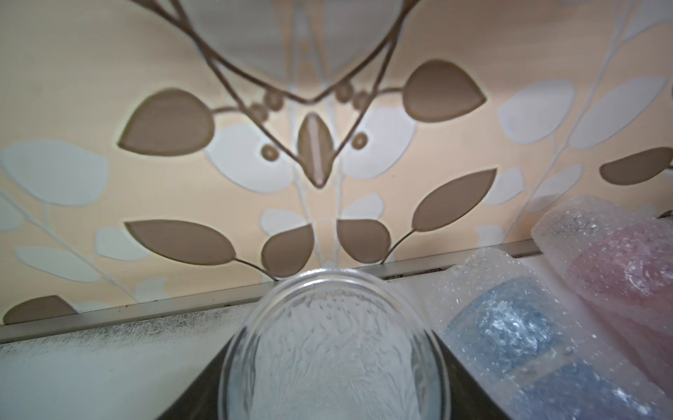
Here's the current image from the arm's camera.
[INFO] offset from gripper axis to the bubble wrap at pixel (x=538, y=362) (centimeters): 14.2 to the right, 7.6 down
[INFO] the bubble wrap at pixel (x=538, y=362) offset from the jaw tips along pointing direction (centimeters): 3.9
